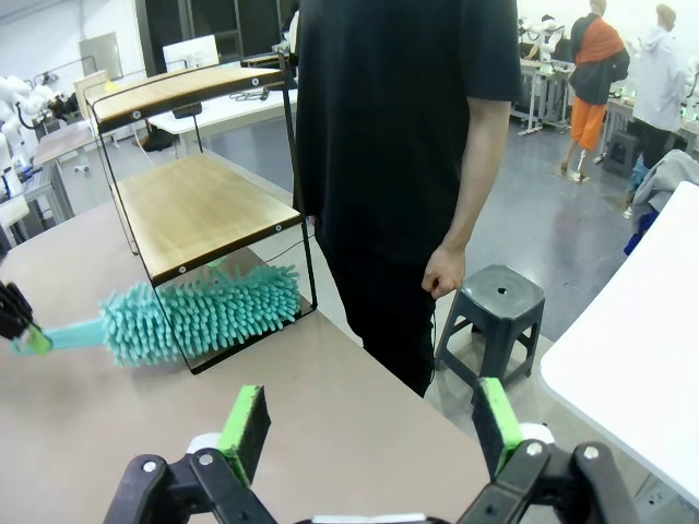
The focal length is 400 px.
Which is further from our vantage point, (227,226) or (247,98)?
(247,98)

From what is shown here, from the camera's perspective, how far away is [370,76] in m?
0.495

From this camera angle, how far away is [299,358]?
510 mm

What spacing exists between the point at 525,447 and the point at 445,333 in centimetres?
133.5

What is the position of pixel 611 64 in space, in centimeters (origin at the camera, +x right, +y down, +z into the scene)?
(190.7, -151.1, 213.1)

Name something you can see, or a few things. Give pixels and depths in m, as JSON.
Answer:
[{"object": "shelf", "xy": [202, 206], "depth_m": 0.535}, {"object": "person", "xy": [405, 132], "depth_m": 0.519}]

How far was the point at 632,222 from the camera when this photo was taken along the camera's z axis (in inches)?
90.36

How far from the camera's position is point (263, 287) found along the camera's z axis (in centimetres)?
54.0

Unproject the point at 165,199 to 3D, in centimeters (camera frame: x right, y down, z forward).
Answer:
(-29.4, -11.5, 57.3)

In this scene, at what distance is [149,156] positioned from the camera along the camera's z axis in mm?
3993

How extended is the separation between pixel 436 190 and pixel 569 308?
1.508 metres

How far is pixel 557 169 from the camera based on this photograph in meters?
3.090

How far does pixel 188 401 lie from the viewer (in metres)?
0.457

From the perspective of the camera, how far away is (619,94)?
2.838 metres

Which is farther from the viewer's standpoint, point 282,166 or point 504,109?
point 282,166

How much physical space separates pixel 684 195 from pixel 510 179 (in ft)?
6.983

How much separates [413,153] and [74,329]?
1.691 ft

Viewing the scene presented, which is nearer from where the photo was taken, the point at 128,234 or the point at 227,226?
the point at 227,226
